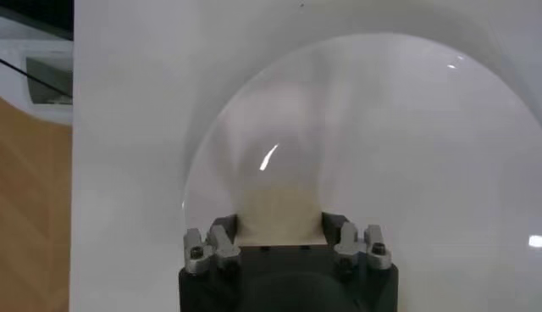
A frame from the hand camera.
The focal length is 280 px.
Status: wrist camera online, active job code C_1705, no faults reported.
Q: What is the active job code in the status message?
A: The active job code is C_1705.
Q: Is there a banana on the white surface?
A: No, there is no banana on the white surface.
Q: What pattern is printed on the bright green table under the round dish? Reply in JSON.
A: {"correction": "The table is white, not bright green, and no printed pattern can be seen on it."}
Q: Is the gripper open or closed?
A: The gripper is open, with its two sides apart around a pale object.
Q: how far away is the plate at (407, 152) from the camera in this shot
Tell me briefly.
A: Close to 24.6 cm.
